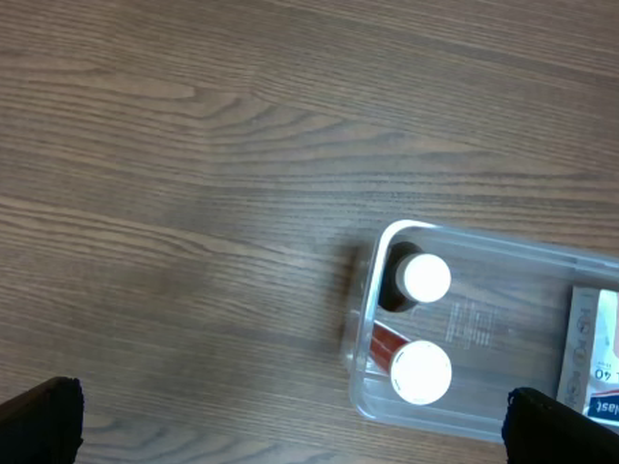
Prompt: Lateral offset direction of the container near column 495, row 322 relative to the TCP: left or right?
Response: right

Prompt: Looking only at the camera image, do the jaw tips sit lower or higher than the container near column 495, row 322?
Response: lower

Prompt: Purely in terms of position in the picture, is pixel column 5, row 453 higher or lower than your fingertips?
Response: lower

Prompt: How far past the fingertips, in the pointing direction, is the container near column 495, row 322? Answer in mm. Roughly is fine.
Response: 252 mm

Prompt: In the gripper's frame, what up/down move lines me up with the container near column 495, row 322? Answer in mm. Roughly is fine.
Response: 161 mm down

